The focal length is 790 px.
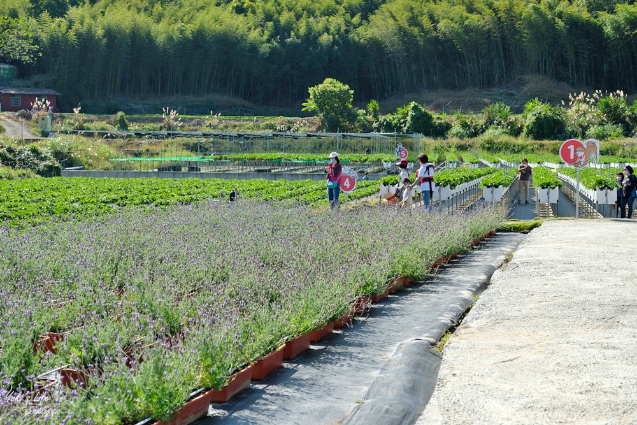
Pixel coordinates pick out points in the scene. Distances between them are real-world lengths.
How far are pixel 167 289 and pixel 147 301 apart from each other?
185 mm

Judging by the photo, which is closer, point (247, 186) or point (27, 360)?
point (27, 360)

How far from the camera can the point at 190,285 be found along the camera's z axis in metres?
7.15

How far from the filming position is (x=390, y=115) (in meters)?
73.4

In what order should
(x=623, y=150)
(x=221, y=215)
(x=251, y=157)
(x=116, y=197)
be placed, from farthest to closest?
(x=623, y=150) > (x=251, y=157) > (x=116, y=197) > (x=221, y=215)

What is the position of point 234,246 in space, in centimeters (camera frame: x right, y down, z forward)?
(-95, 39, 889)

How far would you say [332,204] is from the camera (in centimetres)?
1703

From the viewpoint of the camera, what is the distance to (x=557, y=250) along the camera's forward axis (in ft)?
40.7

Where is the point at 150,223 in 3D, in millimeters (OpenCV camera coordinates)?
(-2336, 151, 10977)

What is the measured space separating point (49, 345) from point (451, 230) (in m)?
7.71

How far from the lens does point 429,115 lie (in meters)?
68.2

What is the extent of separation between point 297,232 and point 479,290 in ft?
8.30

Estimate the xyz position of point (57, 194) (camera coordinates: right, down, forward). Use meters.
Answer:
(-7.47, -0.53, 22.55)

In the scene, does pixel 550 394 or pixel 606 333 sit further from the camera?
pixel 606 333

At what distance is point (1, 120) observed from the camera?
212 ft

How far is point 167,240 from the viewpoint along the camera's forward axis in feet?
30.9

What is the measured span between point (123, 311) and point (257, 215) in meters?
7.06

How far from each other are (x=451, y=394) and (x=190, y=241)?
4826 mm

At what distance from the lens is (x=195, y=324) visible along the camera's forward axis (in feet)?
21.0

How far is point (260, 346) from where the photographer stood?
5723mm

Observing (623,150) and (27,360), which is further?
(623,150)

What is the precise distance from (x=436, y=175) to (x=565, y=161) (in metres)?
8.88

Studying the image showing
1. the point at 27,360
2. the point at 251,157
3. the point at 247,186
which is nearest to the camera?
the point at 27,360
